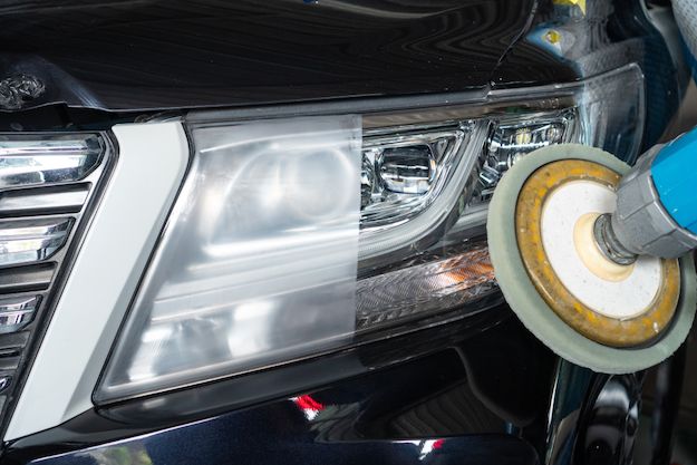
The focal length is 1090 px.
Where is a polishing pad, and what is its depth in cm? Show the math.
Position in the image: (579, 270)
Edge pixels: (512, 167), (652, 364)
Span in pixels = √((652 − 512)² + (364 − 167)²) = 242 px
Physical span ≈ 19.4 cm
Distance from the camera = focal length × physical span ÷ span in pixels = 1090 × 19.4 ÷ 242 = 87.4 cm
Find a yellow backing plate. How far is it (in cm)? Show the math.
Position in the image: (558, 289)
Edge pixels: (529, 177), (640, 345)
Span in pixels = √((640 − 529)² + (345 − 177)²) = 201 px
Physical span ≈ 16.1 cm
Distance from the camera = focal length × physical span ÷ span in pixels = 1090 × 16.1 ÷ 201 = 87.3 cm
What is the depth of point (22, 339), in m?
0.82
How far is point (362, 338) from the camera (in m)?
0.90
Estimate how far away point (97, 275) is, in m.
0.81
